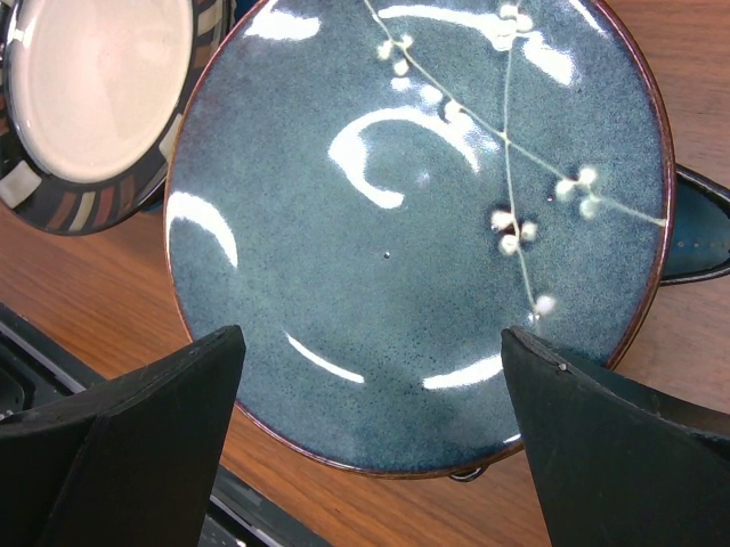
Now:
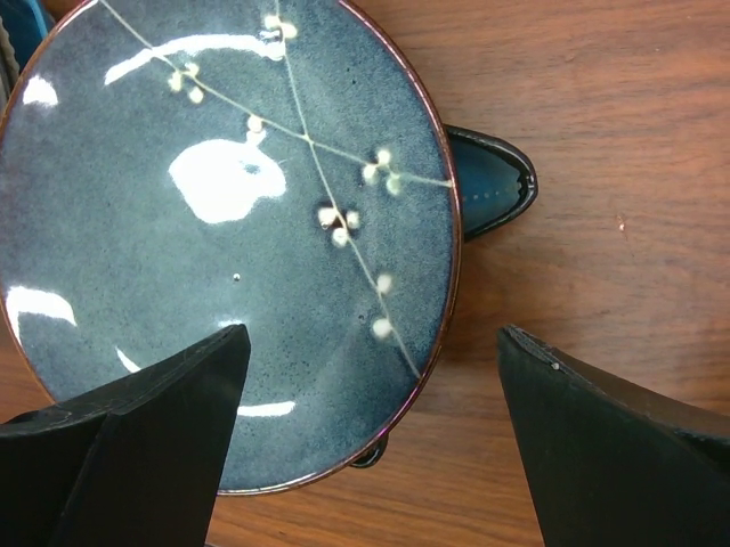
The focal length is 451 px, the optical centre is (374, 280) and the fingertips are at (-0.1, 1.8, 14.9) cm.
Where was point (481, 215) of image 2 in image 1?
[670, 265]
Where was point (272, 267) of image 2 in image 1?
[426, 254]
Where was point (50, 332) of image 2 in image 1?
[197, 255]
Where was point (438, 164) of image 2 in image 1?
[655, 199]
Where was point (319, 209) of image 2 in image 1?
[495, 210]
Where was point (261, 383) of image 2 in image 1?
[380, 364]
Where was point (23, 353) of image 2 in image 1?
[170, 268]
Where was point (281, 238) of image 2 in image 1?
[444, 229]
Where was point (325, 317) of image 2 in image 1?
[468, 320]
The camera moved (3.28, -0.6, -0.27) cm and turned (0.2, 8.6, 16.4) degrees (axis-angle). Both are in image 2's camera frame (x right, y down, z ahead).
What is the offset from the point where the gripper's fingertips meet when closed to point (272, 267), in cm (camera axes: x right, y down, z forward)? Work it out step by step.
Match in image 1: (426, 254)
Lens distortion: small
With the camera's turn undone = (426, 254) rotated by (-0.2, -8.6, -16.4) degrees = (350, 252)
Disparity in x = 350 - 272 = 78 px
Pixels from centre = 350 - 374 = -24 px
Depth = (focal length · move right - pixels from centre · move ahead) / disparity = (451 · 3.28 - (-24) · (-0.27)) / 78 = (1479.28 - 6.48) / 78 = 1472.8 / 78 = 18.9 cm
Right of the camera = (x - centre x) · depth / focal length = (272 - 374) · 18.9 / 451 = -4.3 cm
Down from the camera = (y - centre y) · depth / focal length = (267 - 280) · 18.9 / 451 = -0.5 cm
From the fingertips = (right, down, depth) - fingertips = (-4.3, -0.5, 18.9) - (-0.1, 1.8, 14.9) = (-4.2, -2.3, 4.0) cm
Is that point where the fingertips would close? no
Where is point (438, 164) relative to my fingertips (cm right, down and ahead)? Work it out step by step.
Match in image 1: (655, 199)
Lens distortion: small
With the camera's turn undone = (655, 199) rotated by (-0.2, -8.6, -16.4) degrees = (539, 145)
Disparity in x = 539 - 438 = 101 px
Pixels from centre = 539 - 374 = 165 px
Depth = (focal length · move right - pixels from centre · move ahead) / disparity = (451 · 3.28 - 165 · (-0.27)) / 101 = (1479.28 - (-44.55)) / 101 = 1523.83 / 101 = 15.1 cm
Right of the camera = (x - centre x) · depth / focal length = (438 - 374) · 15.1 / 451 = 2.1 cm
Down from the camera = (y - centre y) · depth / focal length = (164 - 280) · 15.1 / 451 = -3.9 cm
From the fingertips = (right, down, depth) - fingertips = (2.1, -3.9, 15.1) - (-0.1, 1.8, 14.9) = (2.2, -5.7, 0.2) cm
Is that point where the fingertips would close? no
